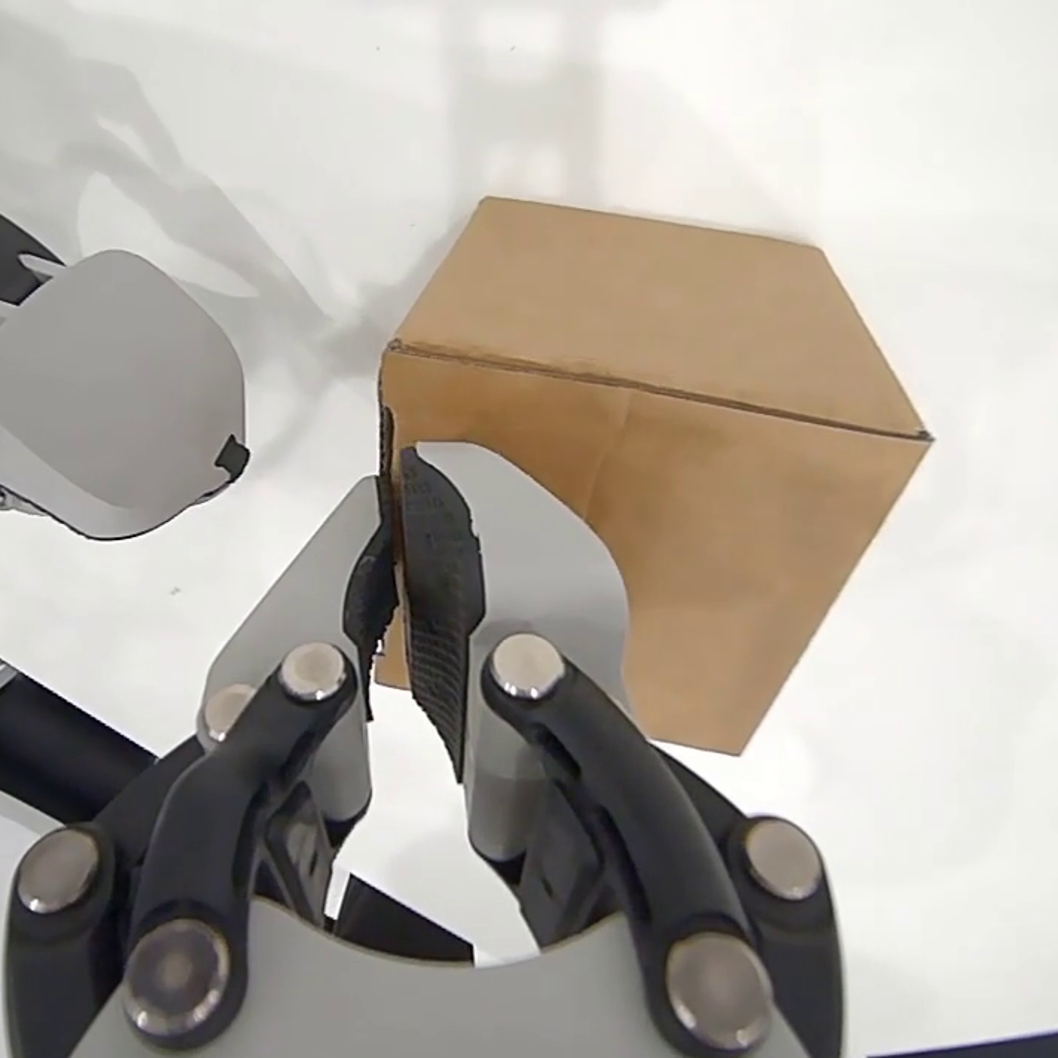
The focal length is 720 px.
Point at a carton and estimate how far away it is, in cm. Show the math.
Position in the image: (731, 509)
Edges: (420, 298), (854, 566)
Size in the image = sqrt((854 - 420)^2 + (566 - 298)^2) = 510 px
Physical size ≈ 9.1 cm
Distance = focal length * physical size / size in the image = 720 * 9.1 / 510 = 12.8 cm
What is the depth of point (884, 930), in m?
0.315
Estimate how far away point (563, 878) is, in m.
0.078
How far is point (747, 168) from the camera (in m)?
0.153
